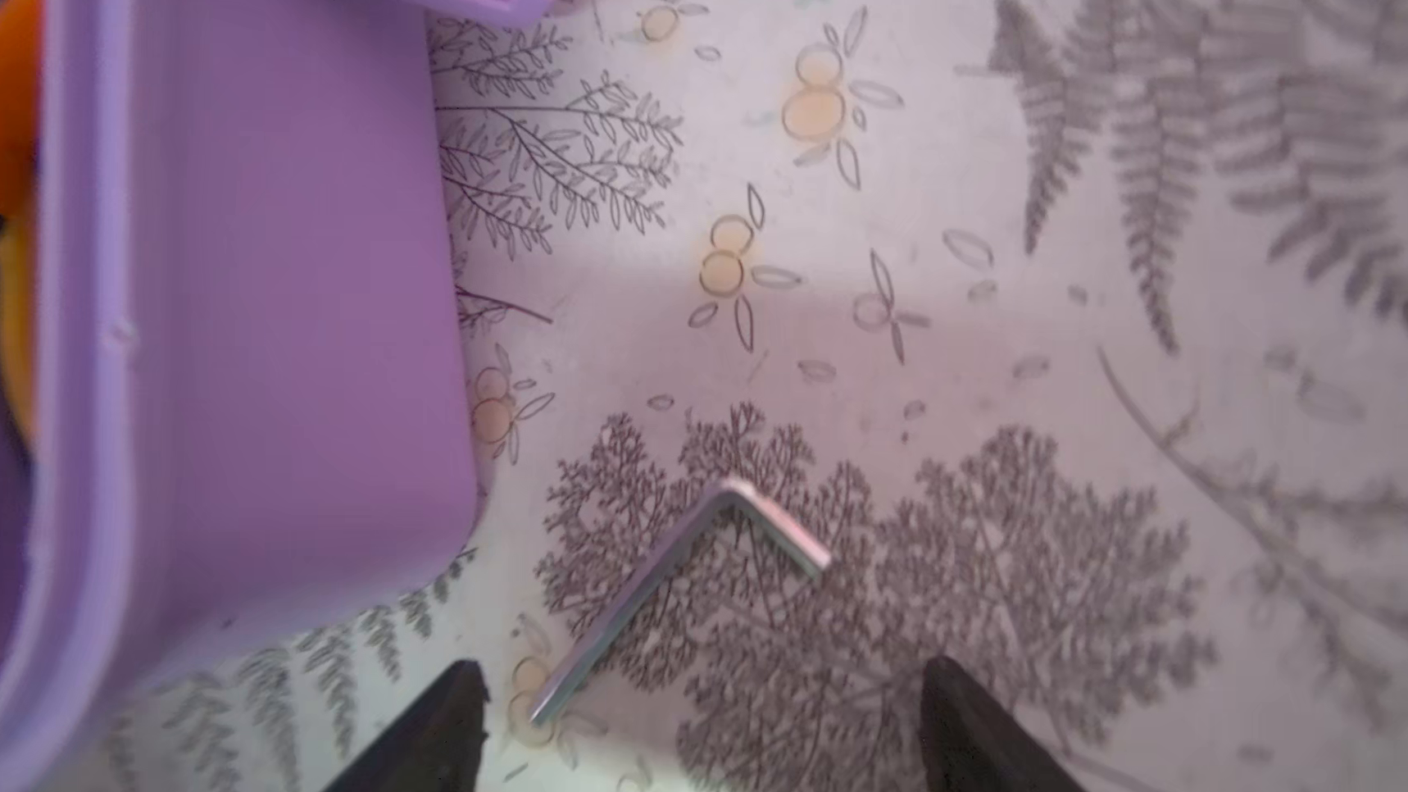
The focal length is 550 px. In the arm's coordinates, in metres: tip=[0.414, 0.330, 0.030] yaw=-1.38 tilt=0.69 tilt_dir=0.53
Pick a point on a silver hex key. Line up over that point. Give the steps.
Silver hex key: pixel (643, 584)
Spot straight below the gripper: (715, 666)
Offset right in the image ≈ -0.015 m
Offset up in the image ≈ 0.014 m
Image right, in the arm's axes = (cos(yaw), sin(yaw)) = (cos(-1.38), sin(-1.38)) = (0.190, -0.982)
Image up, in the arm's axes = (-sin(yaw), cos(yaw)) = (0.982, 0.190)
Move = offset right · image right + offset up · image up = -0.015 · (0.190, -0.982) + 0.014 · (0.982, 0.190) = (0.011, 0.017) m
Goal = tip + move = (0.414, 0.330) + (0.011, 0.017) = (0.425, 0.347) m
Length of the move = √(0.011² + 0.017²) = 0.02025 m
Lined up before moving (within 0.02 m)? 0.02025 ≥ 0.02, so no
